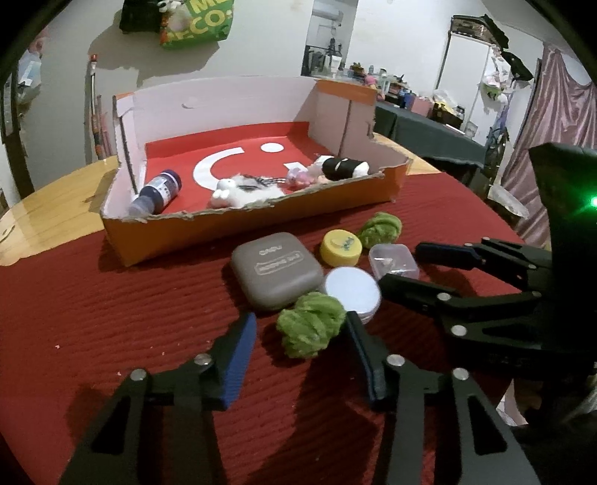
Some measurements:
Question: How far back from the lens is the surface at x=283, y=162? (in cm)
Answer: about 26.8 cm

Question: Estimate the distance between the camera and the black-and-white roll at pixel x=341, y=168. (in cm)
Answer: about 21.9 cm

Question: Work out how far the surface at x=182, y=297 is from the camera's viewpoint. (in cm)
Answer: about 12.7 cm

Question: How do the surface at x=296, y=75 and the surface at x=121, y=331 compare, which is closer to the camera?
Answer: the surface at x=121, y=331

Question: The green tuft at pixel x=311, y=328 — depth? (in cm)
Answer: about 10.2 cm

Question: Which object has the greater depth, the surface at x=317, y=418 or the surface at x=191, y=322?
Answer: the surface at x=191, y=322

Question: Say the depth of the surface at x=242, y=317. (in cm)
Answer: about 10.7 cm

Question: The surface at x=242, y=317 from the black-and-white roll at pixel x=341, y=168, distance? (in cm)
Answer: about 18.0 cm

